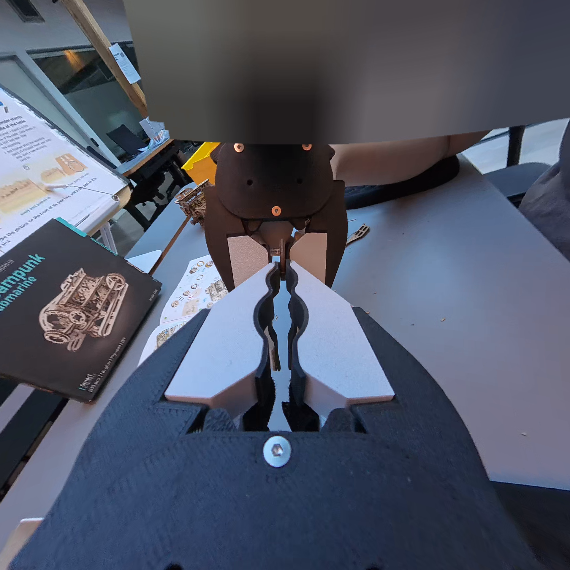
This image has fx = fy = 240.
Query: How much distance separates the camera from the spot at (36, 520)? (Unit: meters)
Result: 0.200 m
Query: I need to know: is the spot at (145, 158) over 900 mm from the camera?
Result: yes
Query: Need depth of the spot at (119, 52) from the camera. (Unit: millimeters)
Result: 3408 mm
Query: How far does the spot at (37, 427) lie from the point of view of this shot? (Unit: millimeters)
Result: 325 mm
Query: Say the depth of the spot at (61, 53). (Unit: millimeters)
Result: 4135 mm
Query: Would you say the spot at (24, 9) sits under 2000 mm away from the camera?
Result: no
